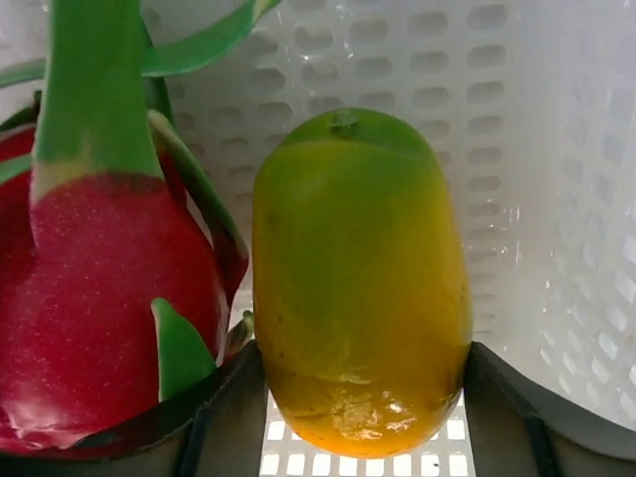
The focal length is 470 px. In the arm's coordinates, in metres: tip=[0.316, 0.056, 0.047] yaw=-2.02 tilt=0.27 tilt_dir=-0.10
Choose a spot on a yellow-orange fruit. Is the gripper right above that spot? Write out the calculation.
Yellow-orange fruit: pixel (360, 278)
Spot straight below the gripper: (367, 351)
Gap right in the image ≈ 0.001 m
Gap up in the image ≈ 0.042 m
Image right, in the arm's axes = (cos(yaw), sin(yaw)) = (cos(-2.02), sin(-2.02)) = (-0.434, -0.901)
Image up, in the arm's axes = (-sin(yaw), cos(yaw)) = (0.901, -0.434)
Move = gap right × image right + gap up × image up = 0.001 × (-0.434, -0.901) + 0.042 × (0.901, -0.434) = (0.037, -0.019) m
Target = tip + move = (0.316, 0.056) + (0.037, -0.019) = (0.353, 0.037) m
Distance to move = √(0.037² + (-0.019)²) = 0.042 m
Lined up (within 0.02 m)? 0.042 ≥ 0.02, so no
